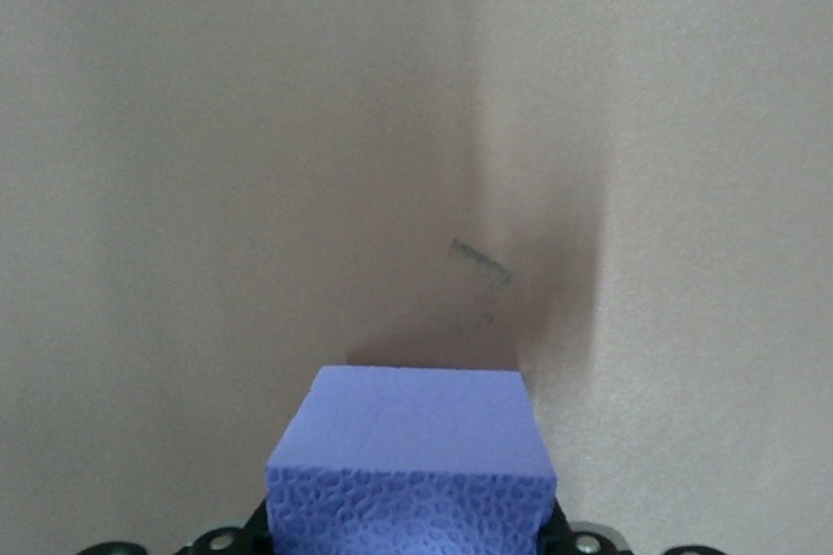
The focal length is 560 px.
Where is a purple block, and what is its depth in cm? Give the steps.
Pixel: (412, 478)
Opposite edges: (267, 504), (552, 504)
Span in the image = 552 − 267 = 285 px
Actual span ≈ 5.7 cm
Depth = focal length × actual span ÷ span in the image = 560 × 5.7 ÷ 285 = 11.2 cm
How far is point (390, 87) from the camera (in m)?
0.150
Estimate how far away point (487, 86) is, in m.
0.148
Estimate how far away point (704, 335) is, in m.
0.162
